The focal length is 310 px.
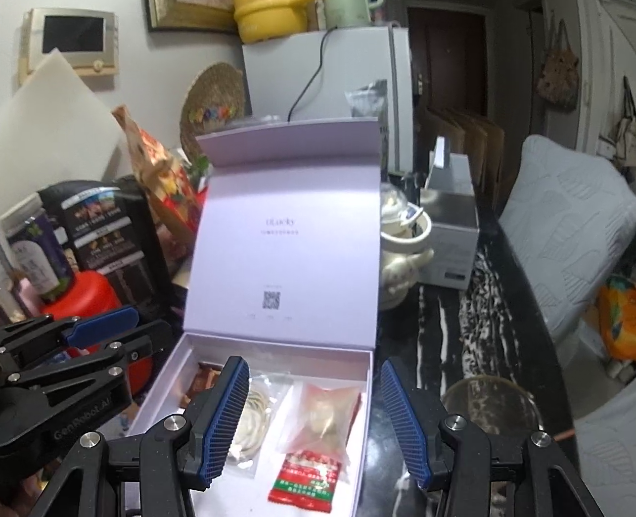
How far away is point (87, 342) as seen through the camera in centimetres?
14.8

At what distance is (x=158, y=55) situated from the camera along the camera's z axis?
0.555 metres

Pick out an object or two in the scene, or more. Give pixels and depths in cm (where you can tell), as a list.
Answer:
- cream teapot [402, 250]: 33.3 cm
- silver box [452, 220]: 37.9 cm
- brown packet [198, 381]: 32.4 cm
- lilac gift box [159, 389]: 27.4 cm
- drinking glass [489, 403]
- red-and-green sachet [303, 479]: 22.3 cm

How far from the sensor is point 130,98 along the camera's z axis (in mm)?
513

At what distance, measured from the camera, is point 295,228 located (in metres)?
0.340

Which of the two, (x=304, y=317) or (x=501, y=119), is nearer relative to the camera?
(x=304, y=317)

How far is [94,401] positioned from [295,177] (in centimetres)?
31.9

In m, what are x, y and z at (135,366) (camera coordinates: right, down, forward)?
(-0.228, 0.131, 0.313)

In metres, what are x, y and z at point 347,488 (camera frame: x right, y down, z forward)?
(0.028, 0.207, 0.218)

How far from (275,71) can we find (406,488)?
1.021 m

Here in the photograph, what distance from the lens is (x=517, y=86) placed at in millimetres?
2216

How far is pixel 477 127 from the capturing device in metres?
0.889

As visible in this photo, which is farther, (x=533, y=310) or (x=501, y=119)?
(x=501, y=119)

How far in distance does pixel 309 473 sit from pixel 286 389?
0.106 meters

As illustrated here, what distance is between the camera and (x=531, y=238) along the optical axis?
1.864 ft

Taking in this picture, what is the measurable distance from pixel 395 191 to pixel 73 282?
0.402 m

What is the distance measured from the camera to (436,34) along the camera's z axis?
2.630 m
